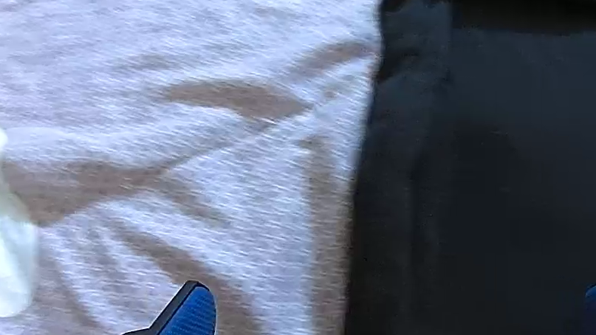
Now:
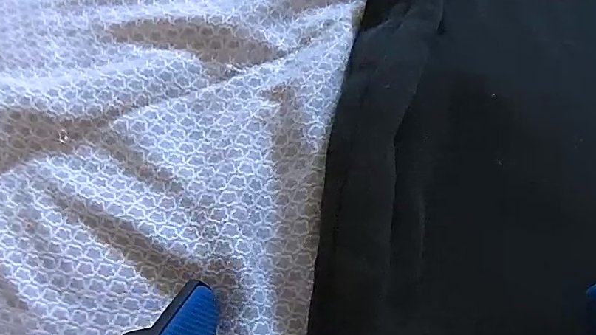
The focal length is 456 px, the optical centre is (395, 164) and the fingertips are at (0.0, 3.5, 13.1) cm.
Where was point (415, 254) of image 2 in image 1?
[430, 273]
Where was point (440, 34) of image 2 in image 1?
[446, 82]
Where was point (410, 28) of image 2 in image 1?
[417, 80]
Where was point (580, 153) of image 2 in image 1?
[577, 178]
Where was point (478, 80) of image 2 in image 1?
[481, 120]
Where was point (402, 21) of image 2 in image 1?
[411, 73]
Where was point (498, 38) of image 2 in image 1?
[498, 81]
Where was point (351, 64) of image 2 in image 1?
[370, 114]
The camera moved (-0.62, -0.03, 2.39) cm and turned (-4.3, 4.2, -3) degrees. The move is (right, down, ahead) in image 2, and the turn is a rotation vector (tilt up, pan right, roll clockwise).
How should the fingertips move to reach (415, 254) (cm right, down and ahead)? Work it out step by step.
Match in image 1: (430, 273)
Lens distortion: small
Corrected for the turn = (430, 273) rotated by (4.3, -4.2, 3) degrees = (391, 238)
Shift in x = 391 − 415 = -24 px
Pixels from centre = 391 − 395 = -4 px
Depth = (focal length × move right − pixels from centre × move ahead) / shift = (456 × (-0.62) − (-4) × 2.39) / (-24) = (-282.72 − (-9.56)) / (-24) = -273.16 / (-24) = 11.4 cm
Right of the camera = (x − centre x) × depth / focal length = (415 − 395) × 11.4 / 456 = 0.5 cm
Down from the camera = (y − centre y) × depth / focal length = (254 − 164) × 11.4 / 456 = 2.2 cm
From the fingertips = (right, down, depth) − fingertips = (0.5, 2.2, 11.4) − (0.0, 3.5, 13.1) = (0.5, -1.3, -1.7) cm
Would closing now pinch that exact spot? maybe
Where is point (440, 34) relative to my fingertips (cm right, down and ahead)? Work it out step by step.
Match in image 1: (446, 82)
Lens distortion: small
Corrected for the turn = (446, 82) rotated by (4.3, -4.2, 3) degrees = (418, 49)
Shift in x = 418 − 440 = -22 px
Pixels from centre = 418 − 395 = 23 px
Depth = (focal length × move right − pixels from centre × move ahead) / shift = (456 × (-0.62) − 23 × 2.39) / (-22) = (-282.72 − 54.97) / (-22) = -337.69 / (-22) = 15.3 cm
Right of the camera ≈ 1.6 cm
Down from the camera ≈ -4.6 cm
From the fingertips = (right, down, depth) − fingertips = (1.6, -4.6, 15.3) − (0.0, 3.5, 13.1) = (1.6, -8.1, 2.2) cm
Would closing now pinch that exact spot? no
